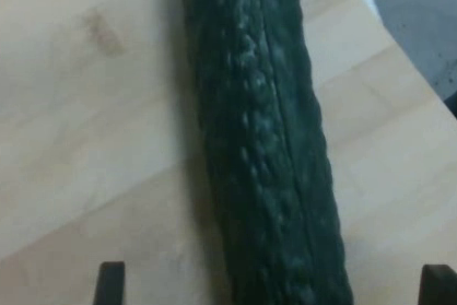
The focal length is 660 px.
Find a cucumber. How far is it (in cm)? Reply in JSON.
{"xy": [264, 142], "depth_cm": 19.1}
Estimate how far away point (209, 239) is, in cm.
21.9
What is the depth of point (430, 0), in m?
0.84
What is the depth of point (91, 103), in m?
0.23
